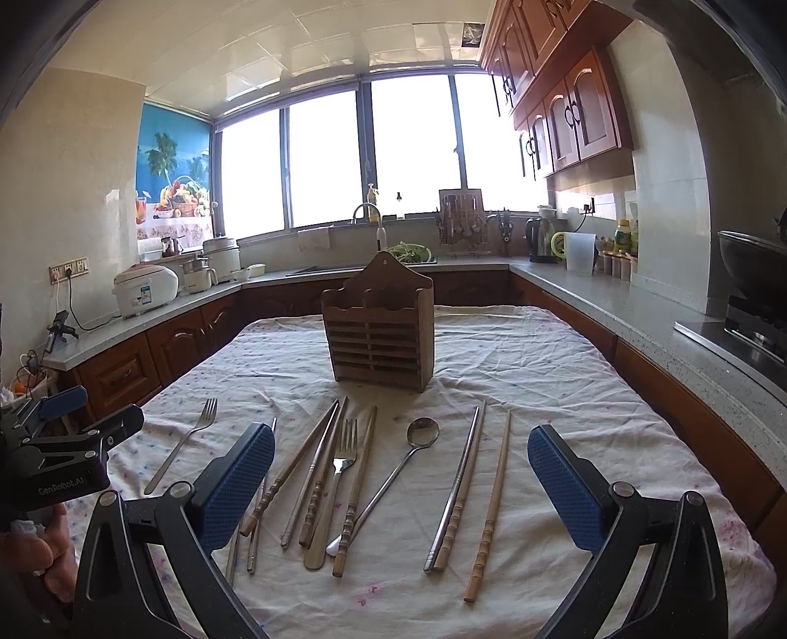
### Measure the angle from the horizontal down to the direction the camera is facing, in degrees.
16

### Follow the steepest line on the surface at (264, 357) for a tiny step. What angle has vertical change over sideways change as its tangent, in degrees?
0

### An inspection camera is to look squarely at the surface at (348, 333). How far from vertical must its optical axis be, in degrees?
89

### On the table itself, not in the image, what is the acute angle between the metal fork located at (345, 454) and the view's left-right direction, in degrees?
87

